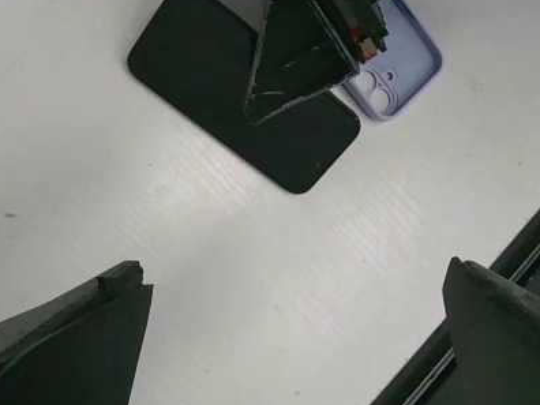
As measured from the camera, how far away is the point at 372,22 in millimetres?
284

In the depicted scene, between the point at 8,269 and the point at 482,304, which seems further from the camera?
the point at 8,269

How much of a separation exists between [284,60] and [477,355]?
0.764 ft

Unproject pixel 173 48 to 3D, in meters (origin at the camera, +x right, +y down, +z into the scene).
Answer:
(-0.062, -0.099, 0.350)

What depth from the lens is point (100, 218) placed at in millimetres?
346

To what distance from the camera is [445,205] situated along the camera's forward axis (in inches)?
15.99

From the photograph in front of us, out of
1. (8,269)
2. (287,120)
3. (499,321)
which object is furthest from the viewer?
(287,120)

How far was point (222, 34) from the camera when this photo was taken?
1.171ft

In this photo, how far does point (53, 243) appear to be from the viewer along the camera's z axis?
1.115 feet

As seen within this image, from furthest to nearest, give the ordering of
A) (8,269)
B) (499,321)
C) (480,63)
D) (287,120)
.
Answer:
(480,63) → (287,120) → (8,269) → (499,321)

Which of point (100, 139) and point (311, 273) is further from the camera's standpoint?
point (311, 273)

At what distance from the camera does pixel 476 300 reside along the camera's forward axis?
0.125 m

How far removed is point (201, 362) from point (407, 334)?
0.155 meters

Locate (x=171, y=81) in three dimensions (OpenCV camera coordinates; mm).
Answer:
(-63, -78, 350)

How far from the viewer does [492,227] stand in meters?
0.417

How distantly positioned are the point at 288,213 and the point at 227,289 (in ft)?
0.221

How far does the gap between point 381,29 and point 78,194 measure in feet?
0.685

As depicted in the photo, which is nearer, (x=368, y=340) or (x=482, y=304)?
(x=482, y=304)

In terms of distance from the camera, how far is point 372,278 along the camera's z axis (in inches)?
15.44

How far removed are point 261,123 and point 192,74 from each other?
0.180 feet

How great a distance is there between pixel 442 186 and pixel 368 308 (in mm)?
110

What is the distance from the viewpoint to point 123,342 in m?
0.129

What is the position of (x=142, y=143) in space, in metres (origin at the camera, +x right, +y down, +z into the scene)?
(-0.082, -0.038, 0.352)
